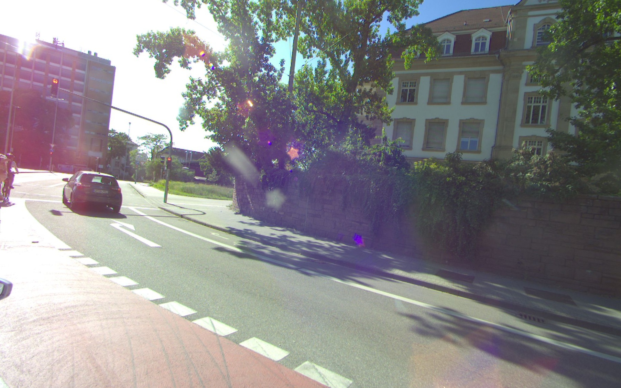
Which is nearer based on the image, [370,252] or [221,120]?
[370,252]

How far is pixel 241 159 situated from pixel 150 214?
297 inches

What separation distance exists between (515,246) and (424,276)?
3.05 metres

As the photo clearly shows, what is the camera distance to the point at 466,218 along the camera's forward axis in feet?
30.2

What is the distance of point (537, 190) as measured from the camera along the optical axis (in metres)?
8.70

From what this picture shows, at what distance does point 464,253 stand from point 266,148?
1118cm

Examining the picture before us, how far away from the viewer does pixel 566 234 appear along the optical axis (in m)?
8.28

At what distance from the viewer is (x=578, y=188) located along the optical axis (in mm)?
8014

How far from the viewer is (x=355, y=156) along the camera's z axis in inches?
506

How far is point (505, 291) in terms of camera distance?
7289mm

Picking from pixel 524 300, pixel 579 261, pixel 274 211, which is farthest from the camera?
pixel 274 211

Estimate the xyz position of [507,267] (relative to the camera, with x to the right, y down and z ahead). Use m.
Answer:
(5.47, 1.74, 8.92)

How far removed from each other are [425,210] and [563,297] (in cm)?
395

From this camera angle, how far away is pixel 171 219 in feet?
46.5

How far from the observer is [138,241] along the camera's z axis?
26.4 ft

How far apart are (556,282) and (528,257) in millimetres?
839

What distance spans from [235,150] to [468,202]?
49.9 feet

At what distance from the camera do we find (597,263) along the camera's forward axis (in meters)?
7.98

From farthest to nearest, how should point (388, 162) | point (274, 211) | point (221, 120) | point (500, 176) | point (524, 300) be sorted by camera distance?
1. point (221, 120)
2. point (274, 211)
3. point (388, 162)
4. point (500, 176)
5. point (524, 300)

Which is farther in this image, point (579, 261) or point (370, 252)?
point (370, 252)

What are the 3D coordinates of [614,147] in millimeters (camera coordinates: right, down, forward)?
(10108, -1774, 10651)

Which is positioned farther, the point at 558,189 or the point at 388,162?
the point at 388,162

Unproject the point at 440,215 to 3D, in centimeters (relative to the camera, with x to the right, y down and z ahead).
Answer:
(388, 37, 963)
